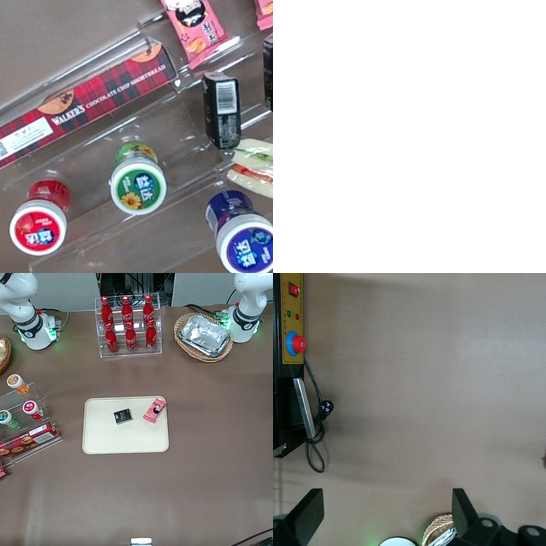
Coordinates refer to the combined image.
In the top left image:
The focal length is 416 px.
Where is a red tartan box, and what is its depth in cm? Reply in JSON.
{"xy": [75, 107], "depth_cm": 44.1}
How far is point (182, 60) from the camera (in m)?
0.529
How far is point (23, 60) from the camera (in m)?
0.536
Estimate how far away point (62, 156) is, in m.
0.546
